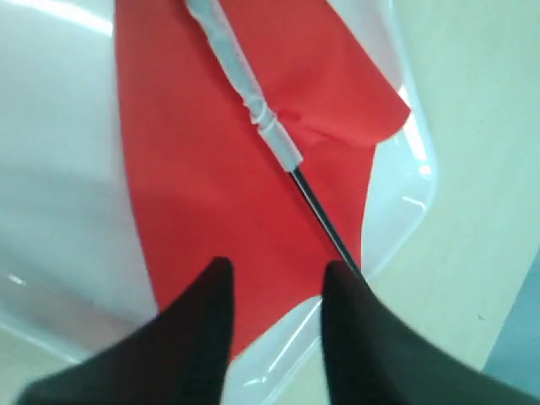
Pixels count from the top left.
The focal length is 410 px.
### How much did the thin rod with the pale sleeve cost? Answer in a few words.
Can't tell from the photo.

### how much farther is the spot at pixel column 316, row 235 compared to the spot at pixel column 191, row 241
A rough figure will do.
2 inches

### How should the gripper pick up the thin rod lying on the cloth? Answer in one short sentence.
Close the fingers gently across the rod and lift it without snagging the cloth.

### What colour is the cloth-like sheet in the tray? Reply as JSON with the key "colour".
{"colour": "red"}

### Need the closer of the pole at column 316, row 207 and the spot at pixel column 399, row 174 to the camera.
the pole at column 316, row 207

